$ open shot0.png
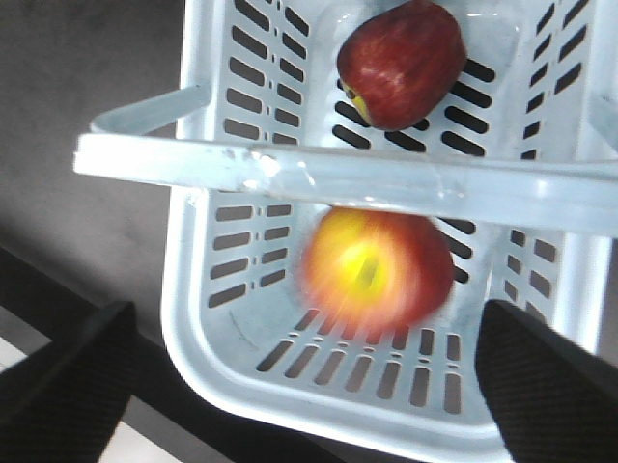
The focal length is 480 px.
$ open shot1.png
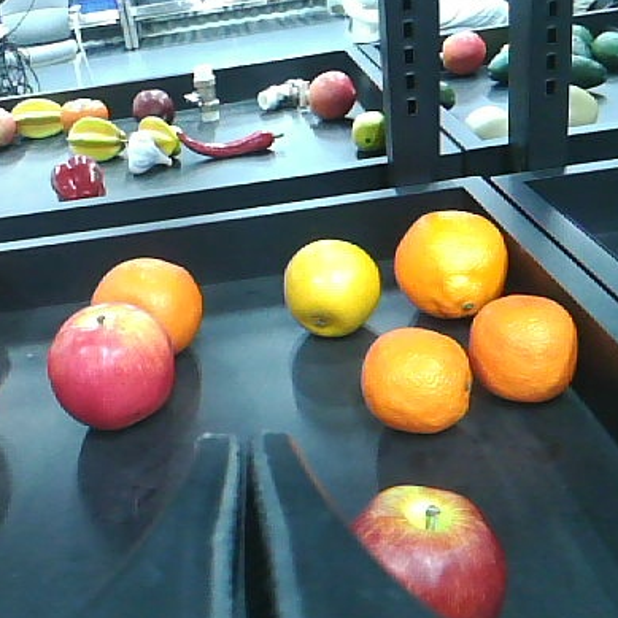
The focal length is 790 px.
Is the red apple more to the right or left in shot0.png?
right
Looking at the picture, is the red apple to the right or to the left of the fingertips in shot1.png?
right
